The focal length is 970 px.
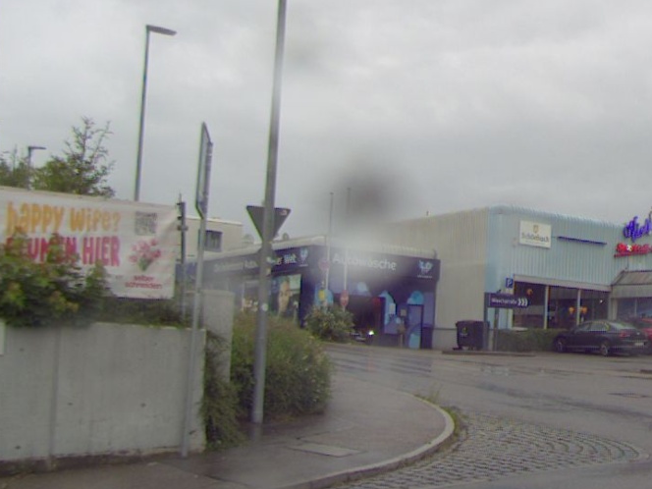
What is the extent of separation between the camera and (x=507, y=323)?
135ft

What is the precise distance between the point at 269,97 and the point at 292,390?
374 centimetres

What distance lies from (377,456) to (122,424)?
2.59 meters

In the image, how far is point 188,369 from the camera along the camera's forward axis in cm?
1062

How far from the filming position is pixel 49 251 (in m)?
10.4

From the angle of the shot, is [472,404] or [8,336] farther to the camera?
[472,404]

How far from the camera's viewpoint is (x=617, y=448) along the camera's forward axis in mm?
11054

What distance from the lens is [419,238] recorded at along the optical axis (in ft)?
157

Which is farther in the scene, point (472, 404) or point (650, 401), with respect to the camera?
point (650, 401)

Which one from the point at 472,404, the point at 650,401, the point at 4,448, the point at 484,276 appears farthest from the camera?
the point at 484,276

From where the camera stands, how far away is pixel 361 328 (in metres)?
44.3

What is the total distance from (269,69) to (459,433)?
16.9ft

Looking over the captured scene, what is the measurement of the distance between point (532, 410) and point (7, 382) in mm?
7908

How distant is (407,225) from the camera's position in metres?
48.9

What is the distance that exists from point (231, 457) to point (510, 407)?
5886 mm

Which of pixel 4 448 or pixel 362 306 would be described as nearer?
pixel 4 448

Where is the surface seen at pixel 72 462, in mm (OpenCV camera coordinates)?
(-2427, 2066, 9984)

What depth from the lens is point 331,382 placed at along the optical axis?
14196mm

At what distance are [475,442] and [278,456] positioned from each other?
2750mm

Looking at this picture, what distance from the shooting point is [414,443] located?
11305mm

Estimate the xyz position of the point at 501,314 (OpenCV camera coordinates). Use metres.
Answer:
(7.79, 2.96, 42.16)

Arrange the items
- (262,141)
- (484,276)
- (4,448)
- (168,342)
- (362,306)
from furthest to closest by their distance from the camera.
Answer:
(362,306), (484,276), (262,141), (168,342), (4,448)

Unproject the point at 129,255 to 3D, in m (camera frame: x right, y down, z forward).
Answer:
(-2.02, 0.13, 10.77)
